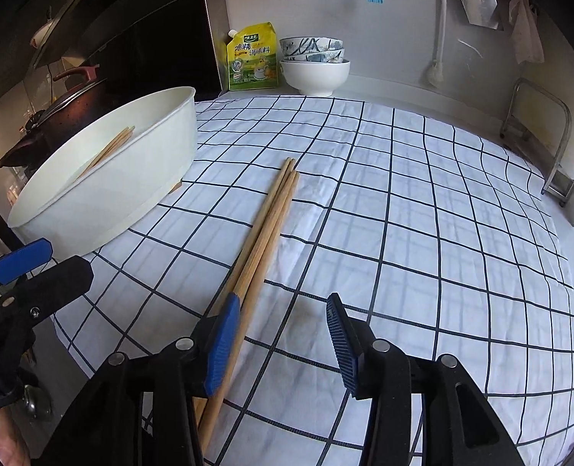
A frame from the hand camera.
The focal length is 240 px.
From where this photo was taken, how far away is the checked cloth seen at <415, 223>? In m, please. 0.173 metres
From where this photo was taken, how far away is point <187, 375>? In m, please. 0.061 metres
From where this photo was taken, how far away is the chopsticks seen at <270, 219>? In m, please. 0.171 metres
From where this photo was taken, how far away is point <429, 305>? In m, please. 0.127 metres
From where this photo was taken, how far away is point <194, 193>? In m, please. 0.215 metres
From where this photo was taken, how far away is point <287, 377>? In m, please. 0.107 metres
